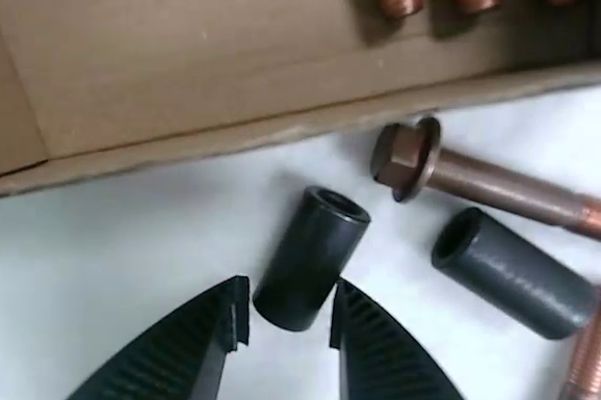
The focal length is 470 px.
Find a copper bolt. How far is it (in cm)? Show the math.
Position in the image: (477, 181)
Endpoints: (374, 151), (568, 189)
Size in the image = √((568 - 374)² + (189 - 151)²) = 198 px
True size ≈ 4.6 cm
Distance = focal length · true size / size in the image = 470 · 4.6 / 198 = 10.9 cm
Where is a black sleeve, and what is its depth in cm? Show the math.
Position in the image: (310, 257)
Endpoints: (277, 326), (342, 195)
Size in the image = √((342 - 277)² + (326 - 195)²) = 146 px
True size ≈ 3.9 cm
Distance = focal length · true size / size in the image = 470 · 3.9 / 146 = 12.6 cm
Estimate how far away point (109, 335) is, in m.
0.148
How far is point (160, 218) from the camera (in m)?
0.133
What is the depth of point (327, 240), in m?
0.114
